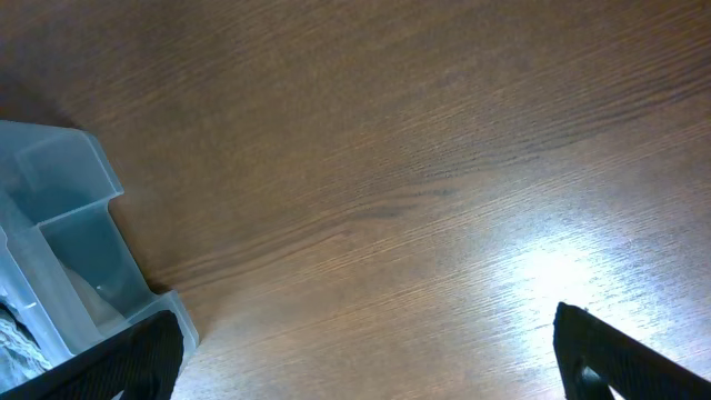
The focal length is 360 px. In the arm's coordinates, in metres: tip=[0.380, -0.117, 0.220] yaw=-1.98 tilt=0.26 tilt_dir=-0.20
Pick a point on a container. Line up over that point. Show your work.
Container: at (62, 299)
Spot straight below the gripper: (367, 193)
Error right in the image ~ -0.193 m
Error up in the image ~ -0.053 m
Image right, in the arm's axes = (cos(yaw), sin(yaw)) = (cos(-1.98), sin(-1.98)) = (-0.398, -0.917)
Image up, in the arm's axes = (-sin(yaw), cos(yaw)) = (0.917, -0.398)
Move = error right * image right + error up * image up = -0.193 * (-0.398, -0.917) + (-0.053) * (0.917, -0.398) = (0.028, 0.198) m
Target = tip + move = (0.380, -0.117) + (0.028, 0.198) = (0.408, 0.081) m
Distance to move = sqrt(0.028**2 + 0.198**2) = 0.200 m
Lined up already (within 0.02 m)? 0.200 >= 0.02, so no
